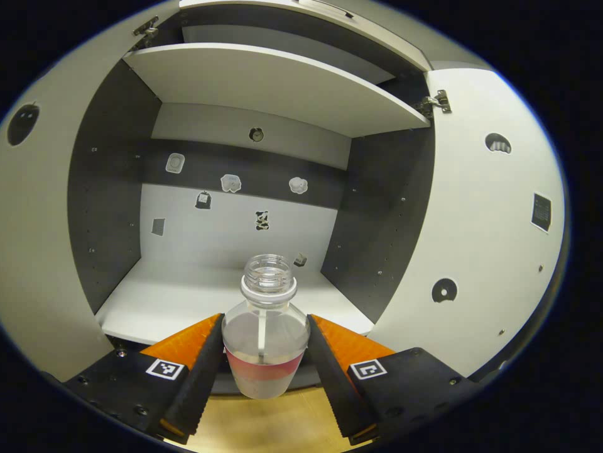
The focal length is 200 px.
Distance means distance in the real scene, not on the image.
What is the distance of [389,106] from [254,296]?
34.8 centimetres

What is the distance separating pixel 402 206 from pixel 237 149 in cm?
35.5

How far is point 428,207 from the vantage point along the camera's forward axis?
261 millimetres

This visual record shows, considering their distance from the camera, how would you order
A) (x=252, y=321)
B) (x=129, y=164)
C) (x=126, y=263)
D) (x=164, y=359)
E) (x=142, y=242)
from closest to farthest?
(x=164, y=359), (x=252, y=321), (x=129, y=164), (x=126, y=263), (x=142, y=242)

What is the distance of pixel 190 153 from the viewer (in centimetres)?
36.0

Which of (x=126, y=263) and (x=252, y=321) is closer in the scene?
(x=252, y=321)

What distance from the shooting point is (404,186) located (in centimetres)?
31.9

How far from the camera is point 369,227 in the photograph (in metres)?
0.399

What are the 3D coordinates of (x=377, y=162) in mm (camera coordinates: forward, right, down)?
(388, 167, -153)

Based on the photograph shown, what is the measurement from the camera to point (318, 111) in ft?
1.140

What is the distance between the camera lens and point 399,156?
33.1cm

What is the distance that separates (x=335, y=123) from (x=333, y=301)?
0.439m

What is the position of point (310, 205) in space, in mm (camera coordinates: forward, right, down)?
(482, 23, -57)

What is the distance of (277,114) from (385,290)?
0.467 metres

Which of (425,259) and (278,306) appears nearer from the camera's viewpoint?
(278,306)

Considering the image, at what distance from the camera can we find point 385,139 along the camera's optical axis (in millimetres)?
367

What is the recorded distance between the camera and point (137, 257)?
13.45 inches

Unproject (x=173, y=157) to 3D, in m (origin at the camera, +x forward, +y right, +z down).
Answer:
(0.349, -0.271, -0.175)

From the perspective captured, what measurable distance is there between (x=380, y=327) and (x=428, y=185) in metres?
0.269

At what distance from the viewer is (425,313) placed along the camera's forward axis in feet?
0.715

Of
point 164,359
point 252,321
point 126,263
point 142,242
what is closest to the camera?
point 164,359

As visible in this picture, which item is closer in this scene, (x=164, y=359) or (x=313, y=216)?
(x=164, y=359)

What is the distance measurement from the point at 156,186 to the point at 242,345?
1.387 feet
